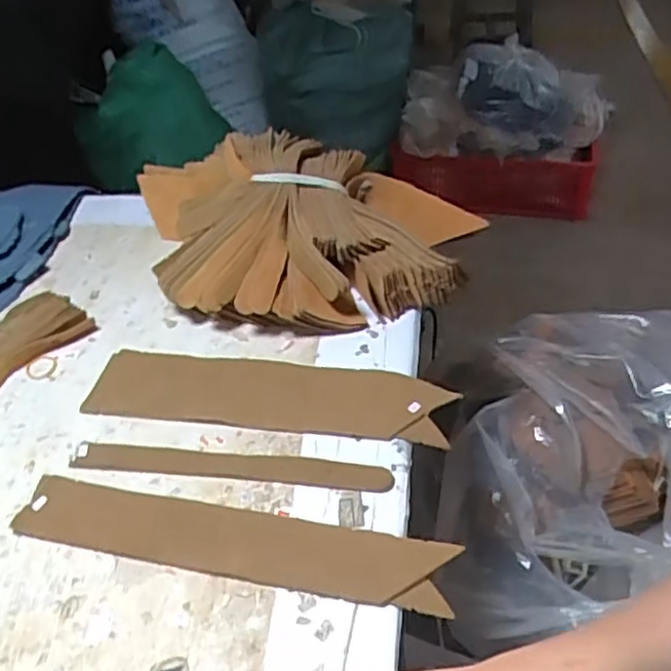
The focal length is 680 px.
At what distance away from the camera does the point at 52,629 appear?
1.134 ft

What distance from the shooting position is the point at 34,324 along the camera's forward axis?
1.607 ft

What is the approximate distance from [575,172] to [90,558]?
187.6cm

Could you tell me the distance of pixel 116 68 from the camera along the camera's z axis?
5.955ft

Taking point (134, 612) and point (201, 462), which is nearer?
point (134, 612)

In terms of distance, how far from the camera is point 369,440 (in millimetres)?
417

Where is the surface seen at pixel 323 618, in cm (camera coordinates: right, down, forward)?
(-0.6, 14.2, 34.0)

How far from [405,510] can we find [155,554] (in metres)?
0.140

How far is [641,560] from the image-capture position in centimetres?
51.1

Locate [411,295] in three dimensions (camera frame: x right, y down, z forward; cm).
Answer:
(5.5, -2.9, 49.1)

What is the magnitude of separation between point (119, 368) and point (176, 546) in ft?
0.490

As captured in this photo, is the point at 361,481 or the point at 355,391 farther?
the point at 355,391

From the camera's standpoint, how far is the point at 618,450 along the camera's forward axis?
2.136 ft

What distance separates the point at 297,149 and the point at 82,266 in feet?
0.667

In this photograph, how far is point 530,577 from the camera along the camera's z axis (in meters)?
0.535

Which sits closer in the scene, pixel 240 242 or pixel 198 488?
pixel 198 488

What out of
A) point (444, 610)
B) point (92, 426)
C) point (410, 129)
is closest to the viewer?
point (444, 610)

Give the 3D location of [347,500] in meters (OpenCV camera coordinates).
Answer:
(0.007, 0.094, 0.388)

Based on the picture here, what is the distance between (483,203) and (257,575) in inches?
71.61

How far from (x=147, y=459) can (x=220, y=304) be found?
11.8cm

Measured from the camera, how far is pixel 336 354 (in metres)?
0.473

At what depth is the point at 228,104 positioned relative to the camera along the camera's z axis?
7.327ft

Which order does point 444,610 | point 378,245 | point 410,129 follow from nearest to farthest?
point 444,610 < point 378,245 < point 410,129
